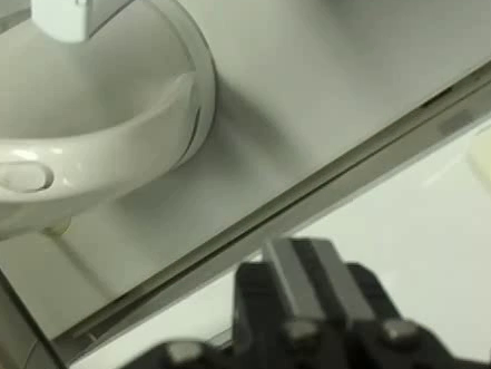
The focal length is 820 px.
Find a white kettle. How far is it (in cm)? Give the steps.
Position in the image: (62, 129)
Endpoints: (8, 30), (72, 217)
Apparent span = √((72 - 8)² + (217 - 30)²) = 198 px
Real span ≈ 12.9 cm
Depth = focal length · real span / apparent span = 820 · 12.9 / 198 = 53.4 cm
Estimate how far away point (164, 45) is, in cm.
62.6
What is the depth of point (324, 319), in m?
0.135
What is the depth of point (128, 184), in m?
0.492
